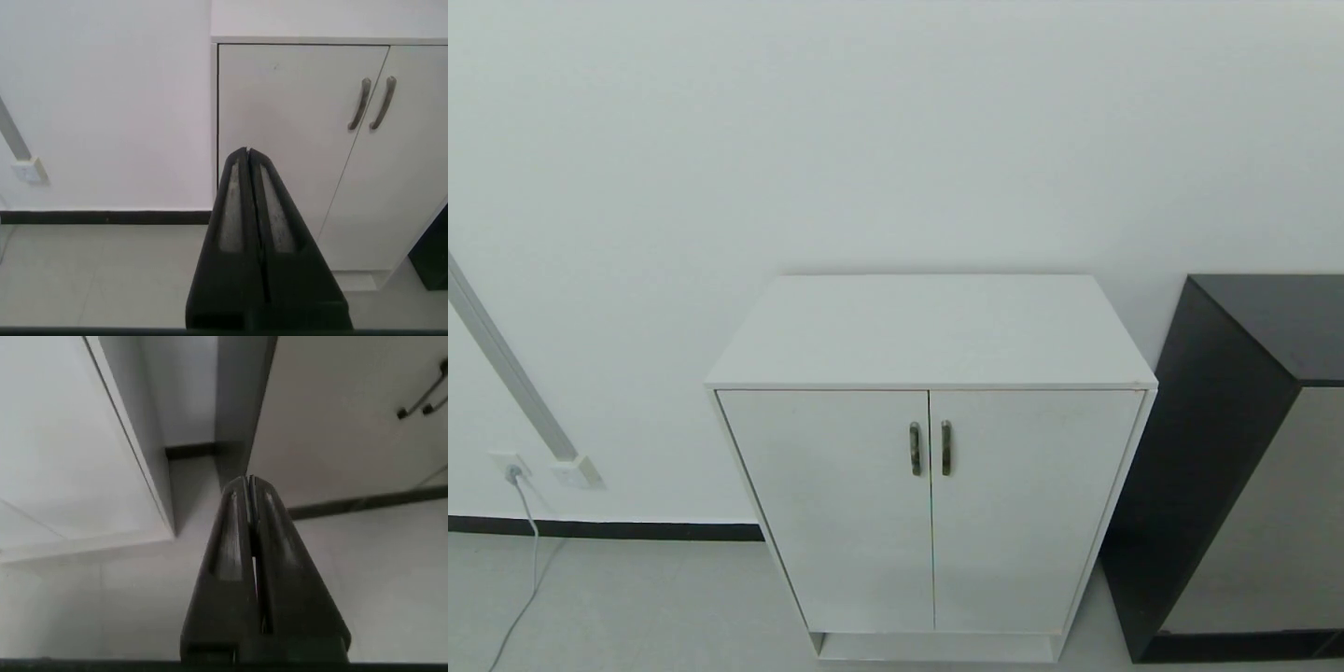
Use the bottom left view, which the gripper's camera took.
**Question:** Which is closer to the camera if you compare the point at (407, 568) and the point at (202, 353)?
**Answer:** the point at (202, 353)

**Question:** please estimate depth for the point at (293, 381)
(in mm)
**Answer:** roughly 473mm

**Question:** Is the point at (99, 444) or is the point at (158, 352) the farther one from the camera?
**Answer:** the point at (158, 352)

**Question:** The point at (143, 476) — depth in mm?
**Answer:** roughly 643mm

